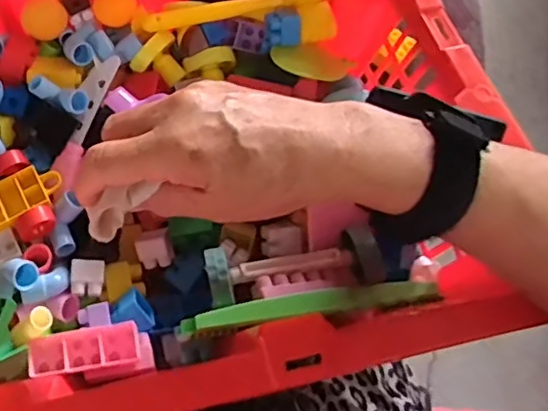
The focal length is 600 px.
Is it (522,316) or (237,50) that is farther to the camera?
(237,50)

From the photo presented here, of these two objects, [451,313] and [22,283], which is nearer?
[451,313]

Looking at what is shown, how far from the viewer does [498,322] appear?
34.3cm

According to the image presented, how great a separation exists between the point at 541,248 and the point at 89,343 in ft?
0.873

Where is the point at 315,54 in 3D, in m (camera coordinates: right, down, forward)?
(0.031, -0.118, 0.473)

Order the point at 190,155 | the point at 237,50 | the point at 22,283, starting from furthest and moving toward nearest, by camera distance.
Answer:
the point at 237,50 > the point at 22,283 > the point at 190,155

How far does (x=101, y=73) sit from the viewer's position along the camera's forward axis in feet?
1.457

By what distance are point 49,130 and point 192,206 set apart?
20.7 cm

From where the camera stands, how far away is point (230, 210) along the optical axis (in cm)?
28.8

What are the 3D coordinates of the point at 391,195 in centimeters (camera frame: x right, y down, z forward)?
(5.0, -0.6, 29.1)

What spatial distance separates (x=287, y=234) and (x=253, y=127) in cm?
17.5

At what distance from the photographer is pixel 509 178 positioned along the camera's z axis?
30.1 cm

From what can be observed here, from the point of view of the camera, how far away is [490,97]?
1.265 feet

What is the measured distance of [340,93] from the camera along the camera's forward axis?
0.473m

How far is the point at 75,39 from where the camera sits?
0.454m

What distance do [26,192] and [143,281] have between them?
0.109 meters

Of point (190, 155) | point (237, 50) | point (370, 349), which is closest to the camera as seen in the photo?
point (190, 155)

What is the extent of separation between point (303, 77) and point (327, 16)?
0.059 meters

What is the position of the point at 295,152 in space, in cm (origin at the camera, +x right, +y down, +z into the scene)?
(0.8, -2.5, 28.1)

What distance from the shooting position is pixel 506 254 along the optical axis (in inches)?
12.17

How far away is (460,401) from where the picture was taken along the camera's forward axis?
103.5cm

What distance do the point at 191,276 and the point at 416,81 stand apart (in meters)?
0.209

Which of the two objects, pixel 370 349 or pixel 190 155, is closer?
pixel 190 155
